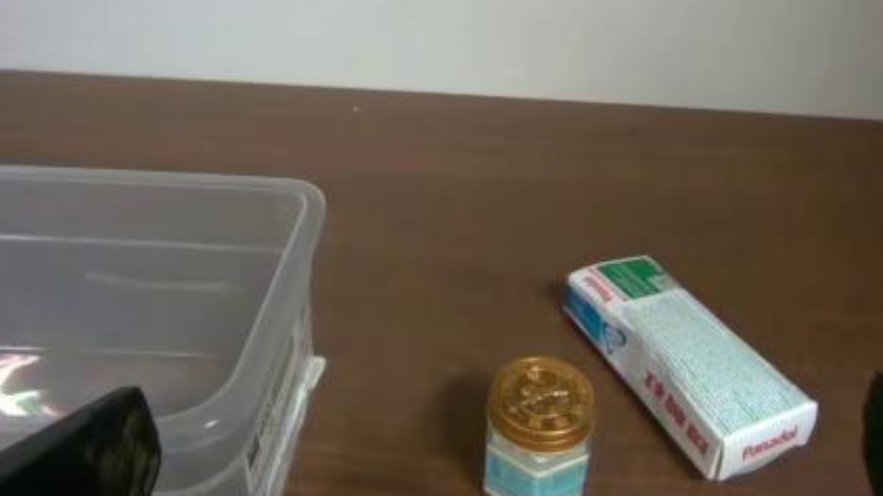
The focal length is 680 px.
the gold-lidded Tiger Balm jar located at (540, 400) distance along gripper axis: 122 mm
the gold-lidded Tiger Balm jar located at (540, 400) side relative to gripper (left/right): right
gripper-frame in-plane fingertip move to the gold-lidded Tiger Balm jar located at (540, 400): 21 mm right, 108 mm down
